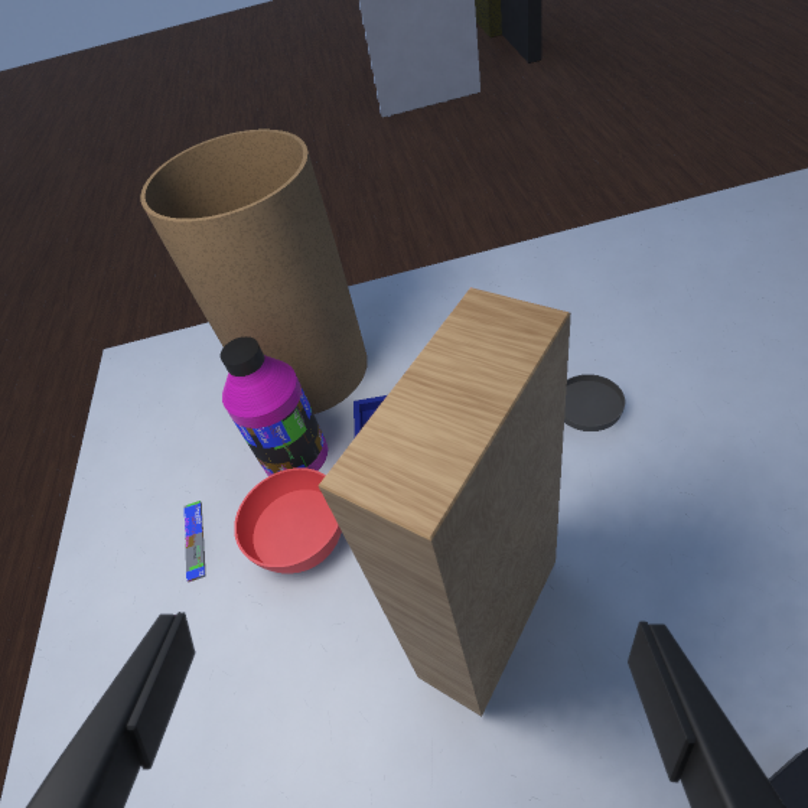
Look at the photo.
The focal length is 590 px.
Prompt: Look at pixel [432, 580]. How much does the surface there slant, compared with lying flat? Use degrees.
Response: 90 deg

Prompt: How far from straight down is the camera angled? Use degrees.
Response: 41 deg

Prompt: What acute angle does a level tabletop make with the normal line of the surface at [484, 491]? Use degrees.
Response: 0 deg

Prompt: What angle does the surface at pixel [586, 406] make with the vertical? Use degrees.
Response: 90 deg

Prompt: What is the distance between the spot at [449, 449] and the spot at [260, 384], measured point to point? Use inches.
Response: 10.5 inches

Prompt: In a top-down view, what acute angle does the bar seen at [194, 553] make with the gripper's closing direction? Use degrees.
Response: 73 deg

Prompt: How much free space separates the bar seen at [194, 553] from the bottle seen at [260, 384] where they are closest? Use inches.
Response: 2.4 inches

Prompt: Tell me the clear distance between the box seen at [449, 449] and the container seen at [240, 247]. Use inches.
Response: 8.1 inches

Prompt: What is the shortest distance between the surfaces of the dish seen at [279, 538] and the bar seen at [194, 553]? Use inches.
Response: 1.6 inches

